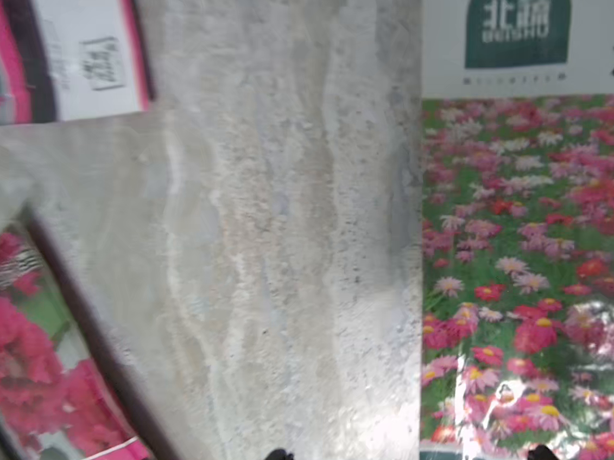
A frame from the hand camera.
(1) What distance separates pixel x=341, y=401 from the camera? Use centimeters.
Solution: Approximately 13.6 centimeters
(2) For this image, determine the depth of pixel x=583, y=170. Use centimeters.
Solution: Approximately 8.5 centimeters
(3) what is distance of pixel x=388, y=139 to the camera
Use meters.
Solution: Approximately 0.110 meters
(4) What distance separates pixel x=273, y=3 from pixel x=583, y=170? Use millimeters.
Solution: Approximately 101 millimeters
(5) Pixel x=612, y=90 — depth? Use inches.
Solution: Approximately 3.1 inches
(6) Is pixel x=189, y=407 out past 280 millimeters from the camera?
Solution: No
